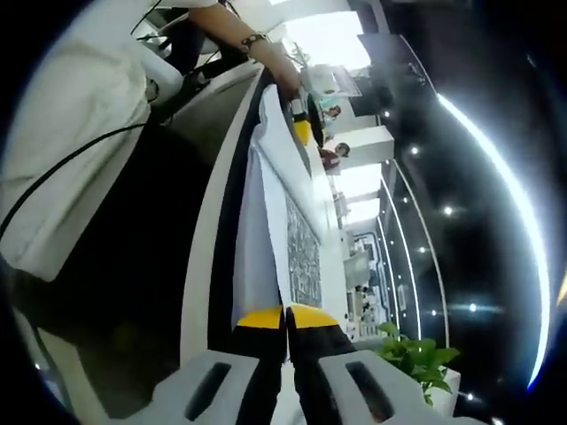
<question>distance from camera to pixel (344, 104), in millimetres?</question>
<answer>Pixel (344, 104) has a depth from the camera of 3982 mm.</answer>
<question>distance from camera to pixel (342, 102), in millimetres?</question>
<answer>Pixel (342, 102) has a depth from the camera of 3924 mm.</answer>
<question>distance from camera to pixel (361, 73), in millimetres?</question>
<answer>Pixel (361, 73) has a depth from the camera of 3267 mm.</answer>
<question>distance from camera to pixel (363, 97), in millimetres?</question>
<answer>Pixel (363, 97) has a depth from the camera of 1693 mm.</answer>
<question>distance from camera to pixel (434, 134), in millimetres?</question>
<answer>Pixel (434, 134) has a depth from the camera of 2267 mm.</answer>
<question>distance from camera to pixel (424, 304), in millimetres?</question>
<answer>Pixel (424, 304) has a depth from the camera of 3623 mm.</answer>
